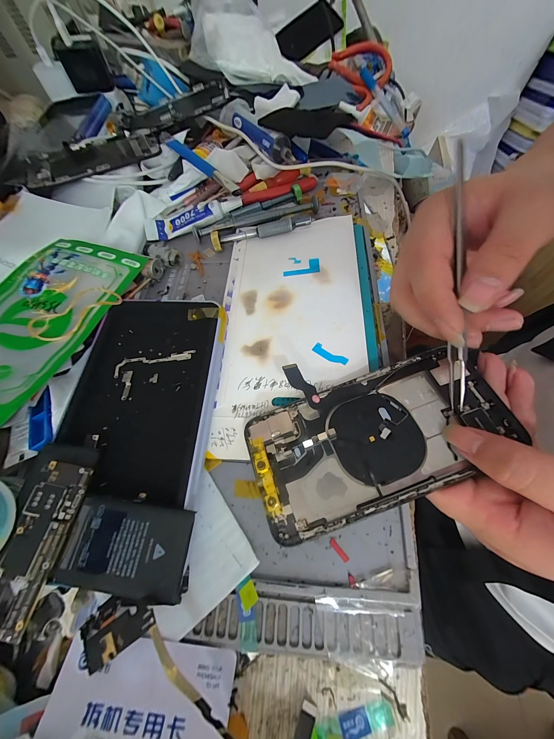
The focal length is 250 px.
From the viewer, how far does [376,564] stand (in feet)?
0.465

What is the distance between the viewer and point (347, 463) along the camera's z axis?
0.504ft

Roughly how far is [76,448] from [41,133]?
453 mm

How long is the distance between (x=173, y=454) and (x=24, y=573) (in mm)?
86

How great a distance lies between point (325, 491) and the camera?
149mm

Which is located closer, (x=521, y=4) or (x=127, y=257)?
(x=127, y=257)

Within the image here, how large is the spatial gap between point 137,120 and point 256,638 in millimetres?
523

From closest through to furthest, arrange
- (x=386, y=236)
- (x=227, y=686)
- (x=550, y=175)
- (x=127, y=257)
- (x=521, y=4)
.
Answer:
(x=227, y=686), (x=550, y=175), (x=127, y=257), (x=386, y=236), (x=521, y=4)

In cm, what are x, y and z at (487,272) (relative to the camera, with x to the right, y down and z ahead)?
(11.2, -5.1, 13.1)

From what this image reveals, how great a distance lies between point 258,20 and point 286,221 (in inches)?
17.10

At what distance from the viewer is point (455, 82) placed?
0.640 metres

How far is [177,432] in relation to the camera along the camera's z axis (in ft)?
0.557

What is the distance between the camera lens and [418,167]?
0.931ft

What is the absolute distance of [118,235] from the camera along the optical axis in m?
0.254

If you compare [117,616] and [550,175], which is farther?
[550,175]

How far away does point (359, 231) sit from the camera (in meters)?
0.251

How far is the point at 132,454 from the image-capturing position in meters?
0.164

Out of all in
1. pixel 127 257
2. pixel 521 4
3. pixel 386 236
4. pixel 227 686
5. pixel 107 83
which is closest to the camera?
pixel 227 686

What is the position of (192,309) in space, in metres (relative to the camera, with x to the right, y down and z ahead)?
(-0.068, -0.049, 0.200)

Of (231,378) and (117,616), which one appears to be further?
(231,378)

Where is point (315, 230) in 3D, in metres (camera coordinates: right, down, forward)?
(0.038, -0.139, 0.246)

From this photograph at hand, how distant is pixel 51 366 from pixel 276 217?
243 millimetres

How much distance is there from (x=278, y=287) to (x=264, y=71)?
1.339 feet
